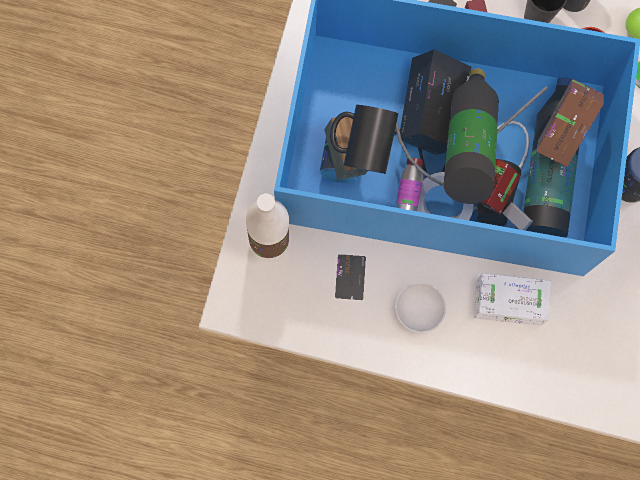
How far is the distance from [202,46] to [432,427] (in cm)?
125.1

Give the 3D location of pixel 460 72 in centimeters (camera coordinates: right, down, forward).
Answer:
(27.1, -32.3, 217.9)

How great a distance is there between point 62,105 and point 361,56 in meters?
1.231

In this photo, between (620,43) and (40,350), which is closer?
(620,43)

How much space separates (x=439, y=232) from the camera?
2042 millimetres

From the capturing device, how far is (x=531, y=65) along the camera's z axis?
2222mm

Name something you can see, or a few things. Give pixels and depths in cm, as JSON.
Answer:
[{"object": "mug", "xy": [367, 138], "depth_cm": 197.8}, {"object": "block", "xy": [517, 217], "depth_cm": 208.0}]

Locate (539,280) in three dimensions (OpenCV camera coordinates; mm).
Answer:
(408, 75, 2101)

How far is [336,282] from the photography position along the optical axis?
2154 millimetres

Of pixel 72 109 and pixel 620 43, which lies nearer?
pixel 620 43

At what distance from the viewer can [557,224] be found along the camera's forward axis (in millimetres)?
2100

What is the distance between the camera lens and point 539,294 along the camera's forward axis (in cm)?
209.5

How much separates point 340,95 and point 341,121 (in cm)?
18.5

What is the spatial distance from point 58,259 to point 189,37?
0.736 meters

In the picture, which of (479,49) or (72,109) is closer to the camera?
(479,49)

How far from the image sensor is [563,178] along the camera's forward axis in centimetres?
212.1

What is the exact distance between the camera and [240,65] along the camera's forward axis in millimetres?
3227

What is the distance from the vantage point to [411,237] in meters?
2.113
